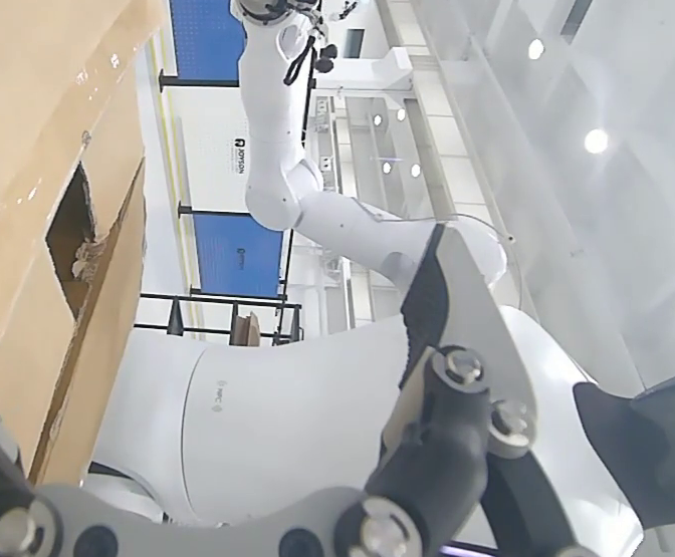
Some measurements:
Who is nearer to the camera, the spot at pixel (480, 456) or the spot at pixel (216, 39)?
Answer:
the spot at pixel (480, 456)
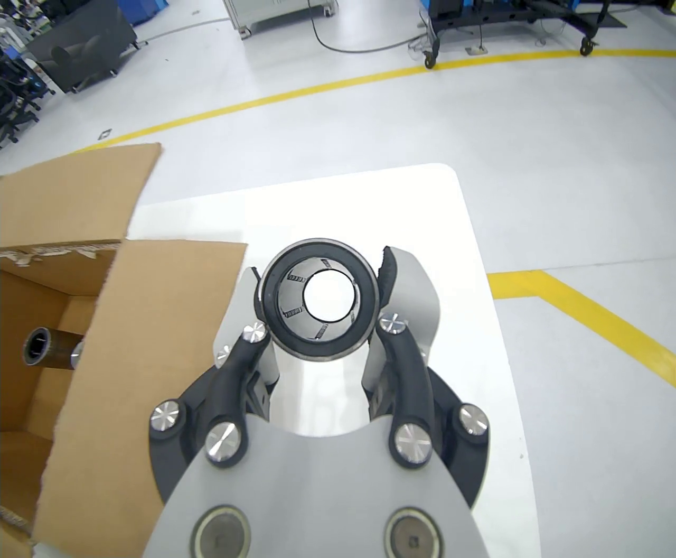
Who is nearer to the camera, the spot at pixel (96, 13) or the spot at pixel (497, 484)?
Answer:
the spot at pixel (497, 484)
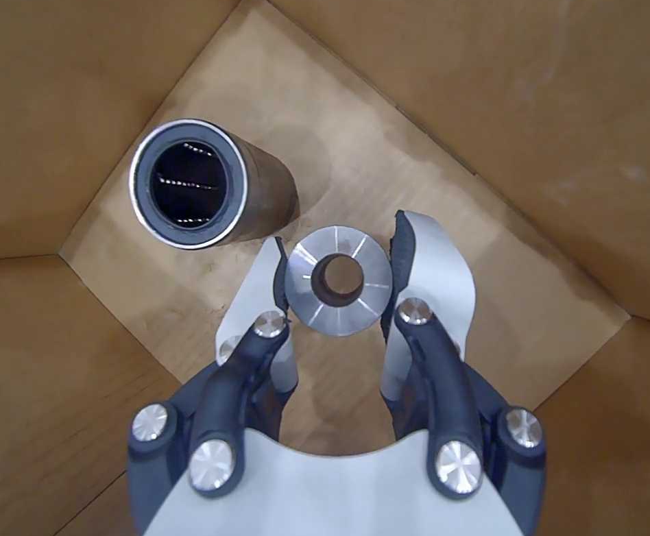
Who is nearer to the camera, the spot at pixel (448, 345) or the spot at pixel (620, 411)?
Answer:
the spot at pixel (448, 345)
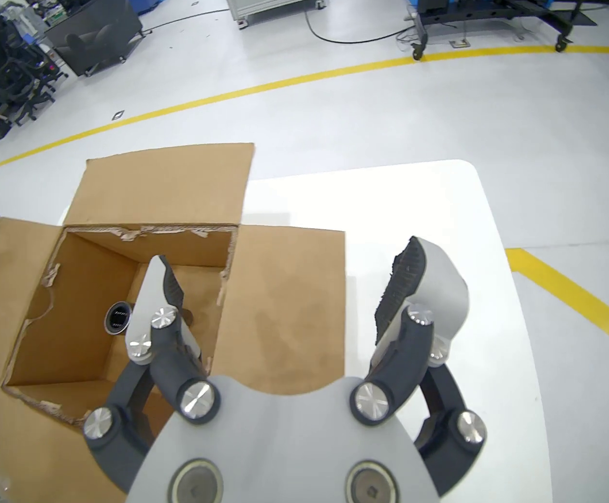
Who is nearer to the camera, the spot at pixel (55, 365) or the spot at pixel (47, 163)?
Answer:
the spot at pixel (55, 365)
